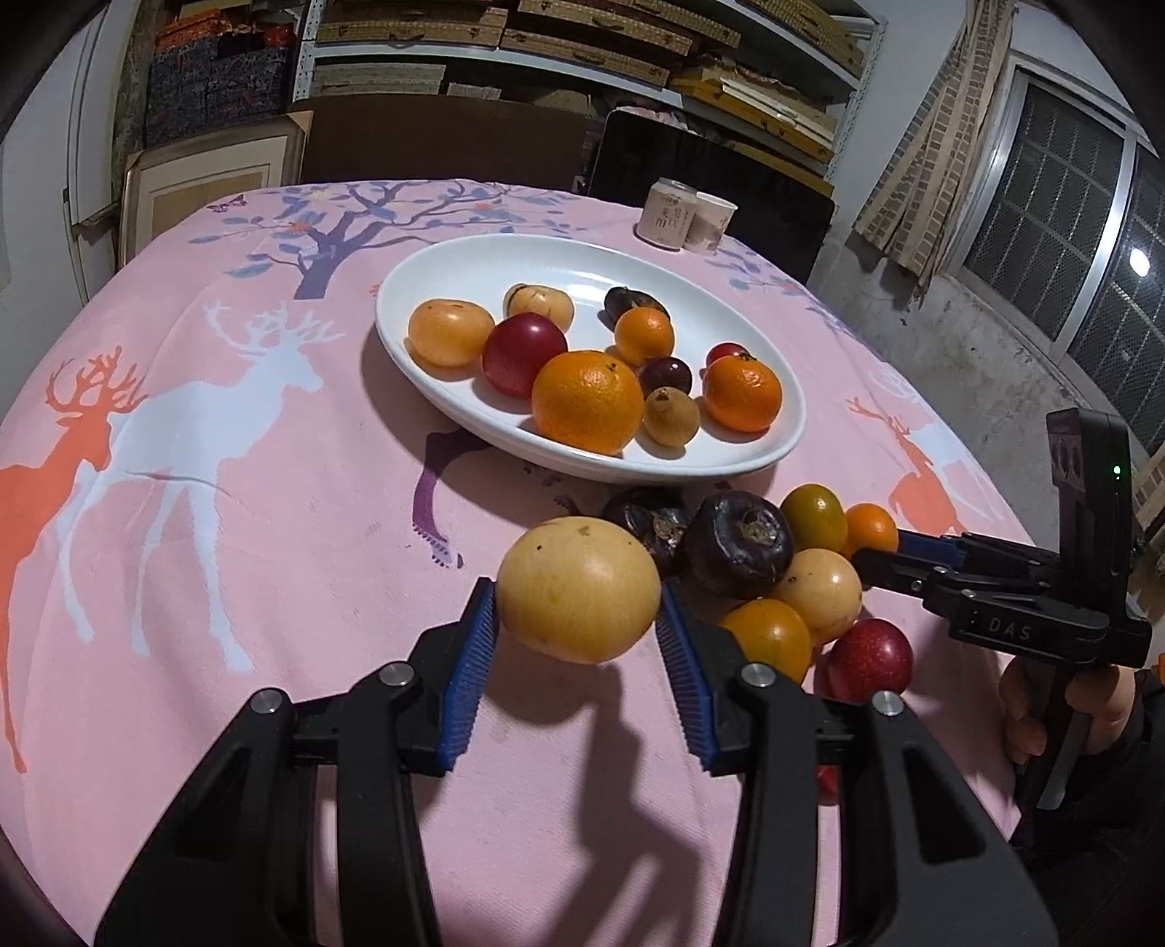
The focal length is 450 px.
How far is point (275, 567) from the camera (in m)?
0.126
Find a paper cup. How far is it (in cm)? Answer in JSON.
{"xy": [713, 212], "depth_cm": 50.4}
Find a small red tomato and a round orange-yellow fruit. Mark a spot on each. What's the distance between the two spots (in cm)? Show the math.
Small red tomato: pixel (528, 340), depth ≈ 19.2 cm
Round orange-yellow fruit: pixel (584, 399), depth ≈ 16.8 cm
Difference in the image plane ≈ 4.0 cm
Depth difference = 19.2 - 16.8 = 2.4 cm
Straight-line distance = √(difference in the image plane² + depth difference²) = √(4.0² + 2.4²) = 4.7 cm
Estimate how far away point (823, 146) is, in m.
1.160
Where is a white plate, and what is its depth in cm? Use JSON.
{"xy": [467, 267], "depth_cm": 27.9}
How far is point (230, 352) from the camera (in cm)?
18.8
